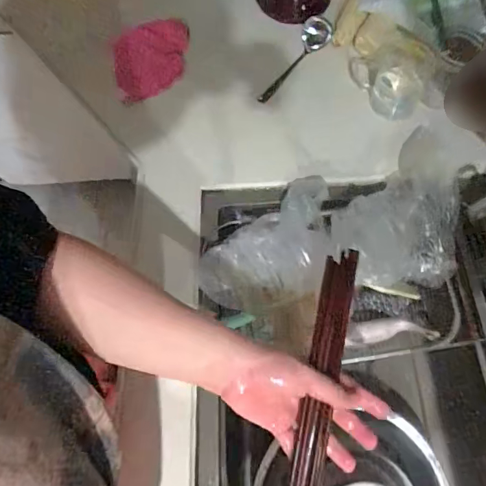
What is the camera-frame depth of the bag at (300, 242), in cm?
55.4
